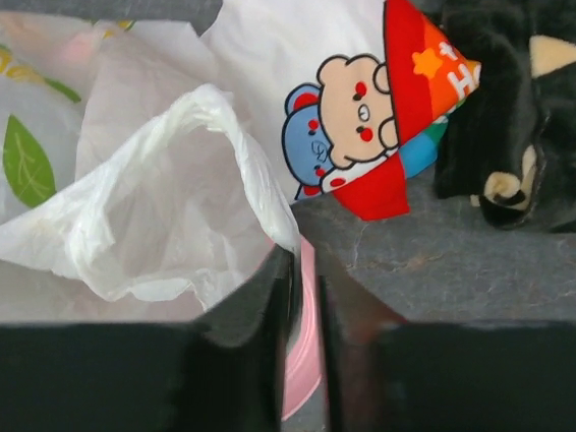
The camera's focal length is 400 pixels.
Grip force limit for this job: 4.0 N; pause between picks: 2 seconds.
Input: How far should I advance the hand so its fingertips are level with the point at pixel column 330, row 83? (Unit: cm)
Output: 20.6 cm
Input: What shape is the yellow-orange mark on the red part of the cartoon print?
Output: Star
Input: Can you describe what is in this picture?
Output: A crumpled white plastic bag, a white item with cartoon animal faces, a black fuzzy item and a pink object lie on a dark grey surface, with a blurry dark gripper at the bottom.
Input: Is the target, the point at pixel column 330, row 83, left or right of where the fingers are?
Output: right
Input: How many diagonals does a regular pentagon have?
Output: A regular pentagon has five diagonals.
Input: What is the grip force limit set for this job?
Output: 4.0 N
Input: If the gripper were to line up with the black cloth at pixel column 554, row 72, would it shift left or right?
Output: right
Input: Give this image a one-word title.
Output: Clutter
